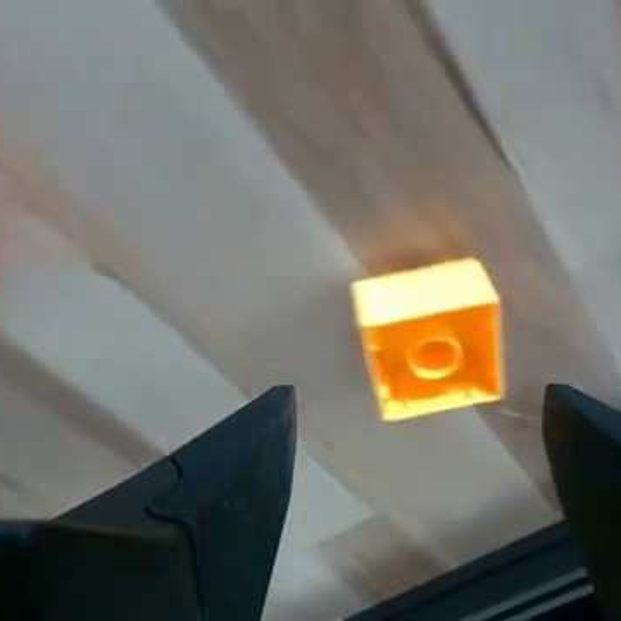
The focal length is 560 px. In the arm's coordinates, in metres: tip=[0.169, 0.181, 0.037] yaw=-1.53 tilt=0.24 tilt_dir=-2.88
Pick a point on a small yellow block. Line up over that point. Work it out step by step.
Small yellow block: pixel (430, 338)
Going straight down, the gripper lands at: (413, 327)
Offset right in the picture ≈ 0.004 m
Offset up in the picture ≈ -0.003 m
Picture right, in the arm's axes = (cos(yaw), sin(yaw)) = (cos(-1.53), sin(-1.53)) = (0.041, -0.999)
Picture up, in the arm's axes = (-sin(yaw), cos(yaw)) = (0.999, 0.041)
Move = offset right × picture right + offset up × picture up = 0.004 × (0.041, -0.999) + (-0.003) × (0.999, 0.041) = (-0.003, -0.004) m
Goal = tip + move = (0.169, 0.181) + (-0.003, -0.004) = (0.166, 0.177) m
Distance to move = √((-0.003)² + (-0.004)²) = 0.005 m
Lined up to begin with (within 0.02 m)? 0.005 < 0.02, so yes
